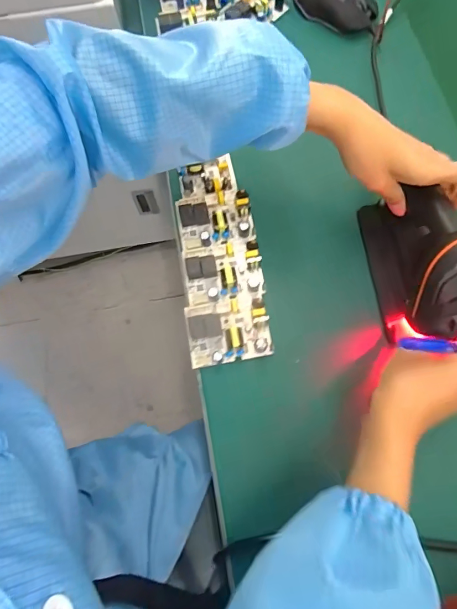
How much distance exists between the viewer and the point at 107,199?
0.862 metres

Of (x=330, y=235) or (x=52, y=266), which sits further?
(x=52, y=266)

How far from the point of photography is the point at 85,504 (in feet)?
1.578

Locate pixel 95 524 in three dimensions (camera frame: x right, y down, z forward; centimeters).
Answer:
(-14.9, 24.2, 45.4)

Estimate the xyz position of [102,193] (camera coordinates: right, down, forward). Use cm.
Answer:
(-27.9, -24.8, 83.8)

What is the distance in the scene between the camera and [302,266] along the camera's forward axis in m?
0.531

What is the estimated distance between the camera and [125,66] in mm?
282

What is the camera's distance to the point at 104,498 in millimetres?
517

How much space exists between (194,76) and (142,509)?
48.6 cm

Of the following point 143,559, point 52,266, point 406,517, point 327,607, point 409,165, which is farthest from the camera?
point 52,266

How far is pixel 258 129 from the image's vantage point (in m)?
0.310

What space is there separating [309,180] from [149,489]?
0.444 m

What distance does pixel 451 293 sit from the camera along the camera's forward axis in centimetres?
29.7

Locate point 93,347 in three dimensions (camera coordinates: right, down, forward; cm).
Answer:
(-39.5, 11.9, 114.5)

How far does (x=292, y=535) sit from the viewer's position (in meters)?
0.274

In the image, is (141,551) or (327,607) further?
(141,551)

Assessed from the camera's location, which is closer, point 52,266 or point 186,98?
point 186,98

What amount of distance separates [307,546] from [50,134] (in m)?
0.333

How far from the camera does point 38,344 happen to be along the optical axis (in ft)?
3.705

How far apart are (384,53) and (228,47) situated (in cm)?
32.7

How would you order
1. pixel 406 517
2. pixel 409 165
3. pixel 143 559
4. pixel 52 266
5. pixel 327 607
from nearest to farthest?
pixel 327 607, pixel 406 517, pixel 409 165, pixel 143 559, pixel 52 266

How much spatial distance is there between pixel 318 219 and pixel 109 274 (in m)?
0.869

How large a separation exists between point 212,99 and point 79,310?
1.009 metres
